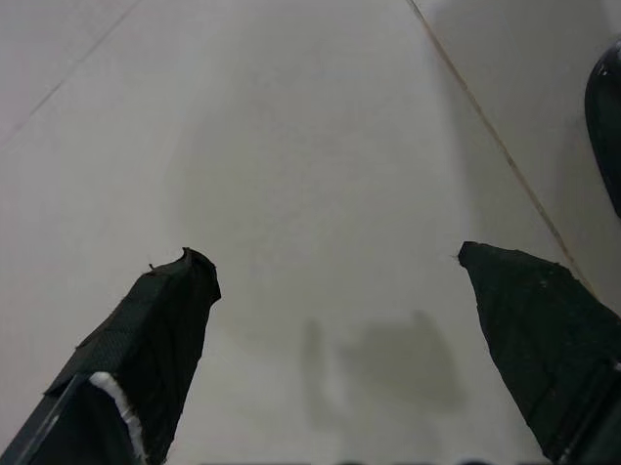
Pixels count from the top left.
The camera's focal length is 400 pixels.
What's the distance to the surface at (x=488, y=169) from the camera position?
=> Looks like 8.6 inches.
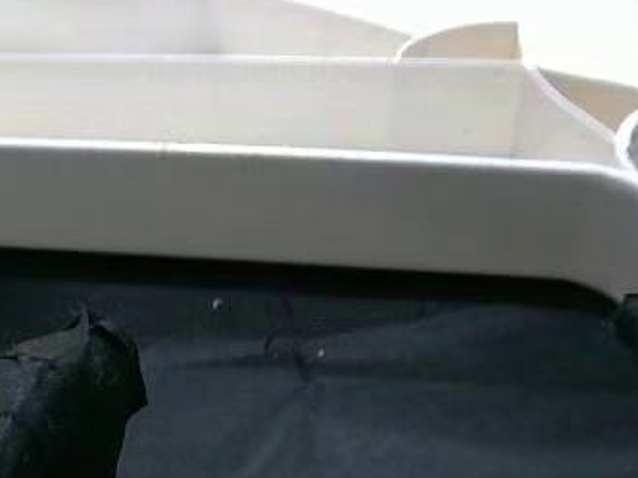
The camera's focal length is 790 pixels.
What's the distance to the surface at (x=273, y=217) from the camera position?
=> Looks like 8.3 inches.
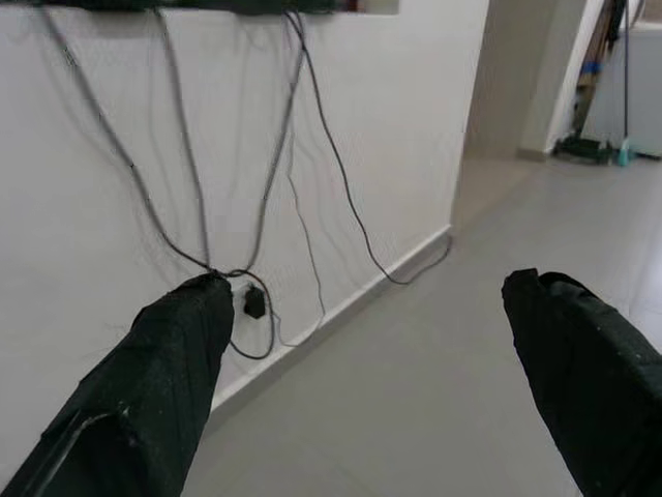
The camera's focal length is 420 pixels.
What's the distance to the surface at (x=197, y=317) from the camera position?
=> Looks like 3.3 inches.
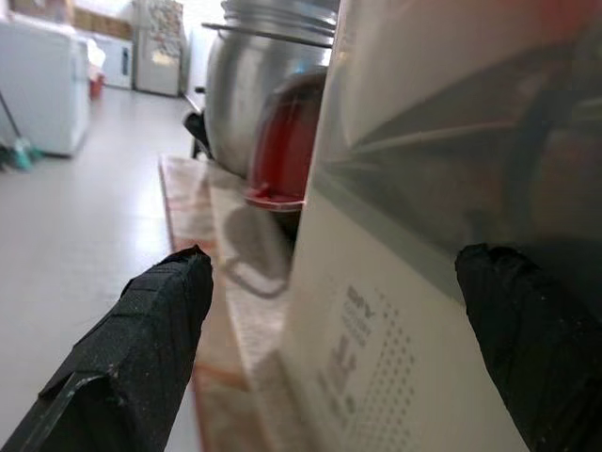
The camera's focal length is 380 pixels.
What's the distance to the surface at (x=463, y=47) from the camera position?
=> Looks like 5.0 inches.
